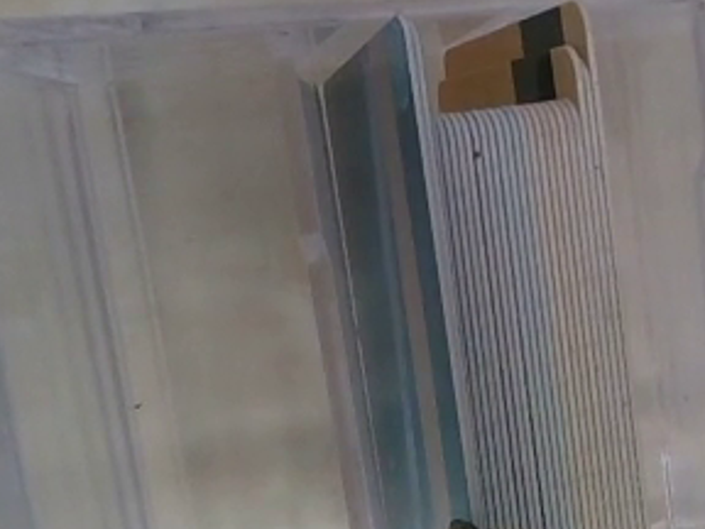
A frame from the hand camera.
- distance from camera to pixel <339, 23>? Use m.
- Approximately 0.161 metres
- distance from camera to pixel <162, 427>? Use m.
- Approximately 0.157 metres
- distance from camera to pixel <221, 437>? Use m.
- Approximately 0.160 metres
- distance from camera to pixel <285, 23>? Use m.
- Approximately 0.158 metres
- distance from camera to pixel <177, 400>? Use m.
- Approximately 0.157 metres
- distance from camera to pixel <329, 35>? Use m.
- Approximately 0.160 metres
